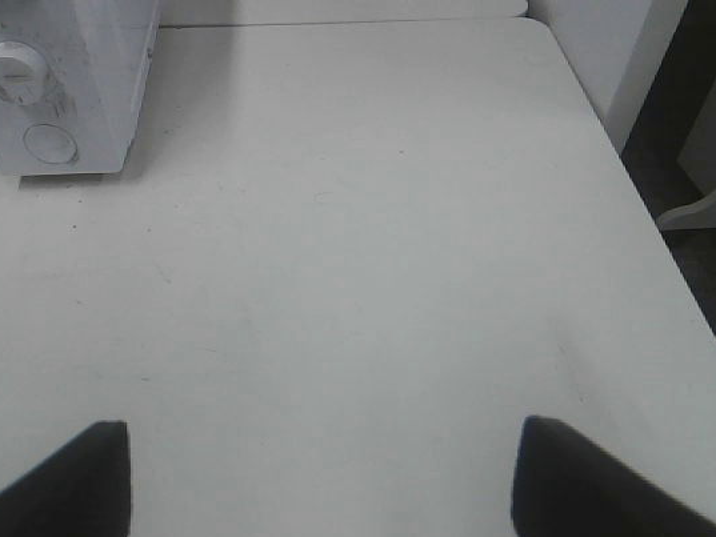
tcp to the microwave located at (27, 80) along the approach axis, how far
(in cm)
36.0 centimeters forward.

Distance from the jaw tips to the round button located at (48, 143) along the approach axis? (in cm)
I'd say 40.3 centimeters.

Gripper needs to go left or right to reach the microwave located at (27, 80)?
I'd say left.

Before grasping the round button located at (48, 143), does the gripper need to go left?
Yes

